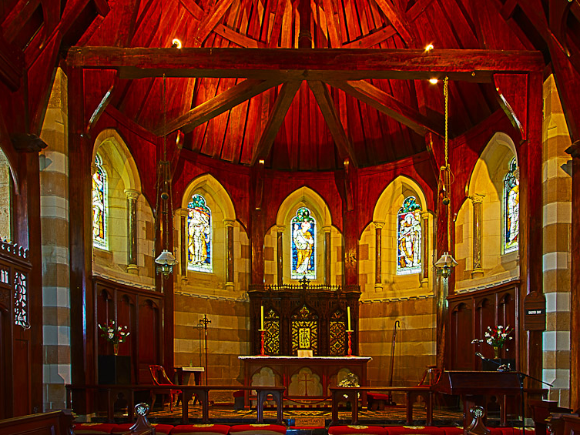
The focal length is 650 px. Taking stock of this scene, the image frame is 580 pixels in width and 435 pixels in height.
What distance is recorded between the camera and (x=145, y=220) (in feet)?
41.3

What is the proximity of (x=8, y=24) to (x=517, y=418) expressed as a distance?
8496 millimetres

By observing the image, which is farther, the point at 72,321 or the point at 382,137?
the point at 382,137

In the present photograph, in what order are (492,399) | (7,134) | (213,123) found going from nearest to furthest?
(7,134) < (492,399) < (213,123)

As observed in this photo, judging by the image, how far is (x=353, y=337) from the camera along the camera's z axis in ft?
45.6

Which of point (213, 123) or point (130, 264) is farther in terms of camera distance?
point (213, 123)

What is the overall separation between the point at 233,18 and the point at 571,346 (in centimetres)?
883

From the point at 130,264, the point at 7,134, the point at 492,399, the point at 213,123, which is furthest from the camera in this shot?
the point at 213,123

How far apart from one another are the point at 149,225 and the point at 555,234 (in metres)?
7.55

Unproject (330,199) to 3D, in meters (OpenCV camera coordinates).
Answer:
(0.96, -0.41, 15.14)

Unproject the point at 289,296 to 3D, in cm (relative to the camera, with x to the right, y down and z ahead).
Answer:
(-1, 173, 1419)

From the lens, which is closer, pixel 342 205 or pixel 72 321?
pixel 72 321

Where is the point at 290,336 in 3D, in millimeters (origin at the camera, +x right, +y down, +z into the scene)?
(3, 2556, 13981)

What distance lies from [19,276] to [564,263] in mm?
6921

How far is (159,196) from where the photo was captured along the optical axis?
12.7 meters

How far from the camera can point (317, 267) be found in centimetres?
1524

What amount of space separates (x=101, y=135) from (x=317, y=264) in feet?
20.1

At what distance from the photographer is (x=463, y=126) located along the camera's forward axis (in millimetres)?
12508

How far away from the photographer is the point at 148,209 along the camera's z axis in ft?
41.5

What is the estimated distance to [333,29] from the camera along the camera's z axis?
525 inches

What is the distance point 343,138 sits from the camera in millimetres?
13419

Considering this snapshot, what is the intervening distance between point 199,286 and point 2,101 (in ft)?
22.7

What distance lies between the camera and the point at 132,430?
16.1 feet
